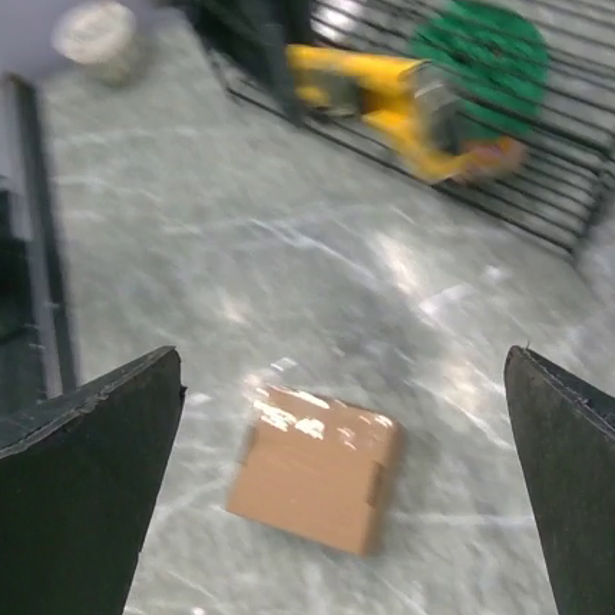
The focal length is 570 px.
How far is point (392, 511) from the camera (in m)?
0.461
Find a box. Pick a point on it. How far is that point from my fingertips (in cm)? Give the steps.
Where the fingertips would meet: pixel (341, 360), depth ≈ 14.9 cm
Box: pixel (320, 455), depth ≈ 42.7 cm
Forward = object depth - fingertip depth = 42.7 - 14.9 = 27.8 cm
Right of the fingertips ≈ -2.6 cm
Down from the fingertips ≈ 10.6 cm
Straight-line distance = √(forward² + right² + down²) = √(27.8² + (-2.6)² + 10.6²) = 29.9 cm
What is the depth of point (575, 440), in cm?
10.3
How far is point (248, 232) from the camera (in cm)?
59.0
